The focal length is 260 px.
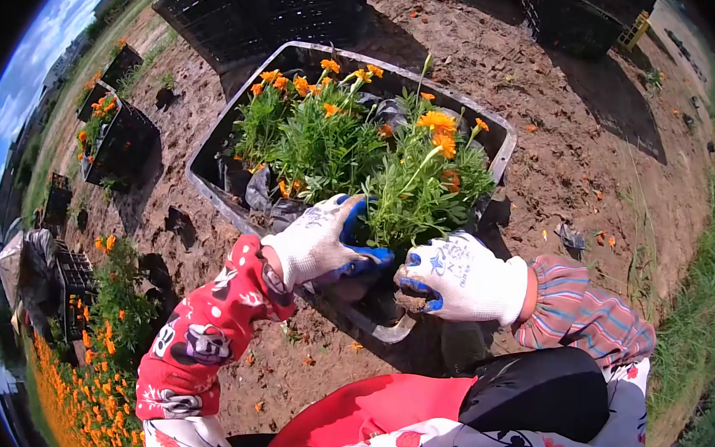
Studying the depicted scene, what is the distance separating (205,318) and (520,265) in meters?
0.298

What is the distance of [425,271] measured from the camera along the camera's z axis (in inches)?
9.14

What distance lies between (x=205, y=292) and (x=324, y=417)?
0.880ft

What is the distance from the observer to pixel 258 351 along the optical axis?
58.9 centimetres

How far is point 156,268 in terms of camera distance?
26.10 inches

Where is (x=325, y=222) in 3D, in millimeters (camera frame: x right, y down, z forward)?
(-31, -1, 249)

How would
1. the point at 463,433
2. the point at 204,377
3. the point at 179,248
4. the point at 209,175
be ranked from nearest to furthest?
the point at 463,433, the point at 204,377, the point at 209,175, the point at 179,248

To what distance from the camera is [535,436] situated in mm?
104

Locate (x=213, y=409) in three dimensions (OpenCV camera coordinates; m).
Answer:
(-0.158, 0.193, 0.193)

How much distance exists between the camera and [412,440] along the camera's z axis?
196 millimetres

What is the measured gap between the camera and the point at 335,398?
0.318 metres

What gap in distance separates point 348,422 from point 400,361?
22.3 centimetres

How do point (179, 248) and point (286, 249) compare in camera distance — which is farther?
point (179, 248)

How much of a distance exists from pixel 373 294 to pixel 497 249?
36.5 cm

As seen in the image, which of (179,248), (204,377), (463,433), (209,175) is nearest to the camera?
(463,433)

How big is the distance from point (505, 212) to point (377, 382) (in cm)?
46.1

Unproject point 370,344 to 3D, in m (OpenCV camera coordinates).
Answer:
(0.029, 0.269, 0.538)

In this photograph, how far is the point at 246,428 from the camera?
545 millimetres

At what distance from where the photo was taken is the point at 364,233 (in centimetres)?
27.6

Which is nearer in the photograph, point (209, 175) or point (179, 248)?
point (209, 175)

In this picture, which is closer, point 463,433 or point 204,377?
point 463,433

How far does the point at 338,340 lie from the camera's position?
1.830ft

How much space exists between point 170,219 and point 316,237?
2.239ft
